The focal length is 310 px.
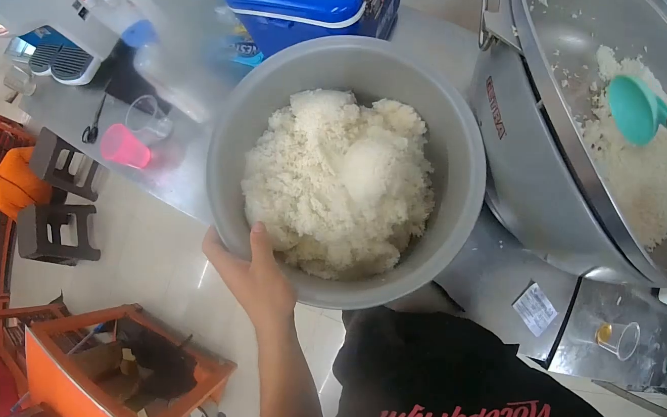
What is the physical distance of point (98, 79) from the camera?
0.69 meters

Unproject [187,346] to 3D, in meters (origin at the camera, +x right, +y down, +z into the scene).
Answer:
(-0.719, 0.682, 1.302)

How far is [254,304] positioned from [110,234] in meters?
1.66

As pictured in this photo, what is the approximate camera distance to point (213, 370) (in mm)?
1258

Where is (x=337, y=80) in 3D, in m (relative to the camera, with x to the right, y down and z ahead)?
(0.007, -0.210, 0.480)

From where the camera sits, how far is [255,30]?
0.43m

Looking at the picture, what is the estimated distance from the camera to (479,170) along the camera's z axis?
1.160 ft

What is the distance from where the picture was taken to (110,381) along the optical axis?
3.584ft

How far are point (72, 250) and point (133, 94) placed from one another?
4.759 ft

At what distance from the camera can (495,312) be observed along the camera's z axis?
0.54 m

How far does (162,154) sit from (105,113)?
0.30m

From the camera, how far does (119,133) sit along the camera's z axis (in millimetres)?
533

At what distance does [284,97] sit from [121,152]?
0.39 meters

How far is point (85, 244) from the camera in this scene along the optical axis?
4.800ft

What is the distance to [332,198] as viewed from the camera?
439mm

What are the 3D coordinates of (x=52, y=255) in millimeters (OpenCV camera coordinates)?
(-1974, 336, 1487)
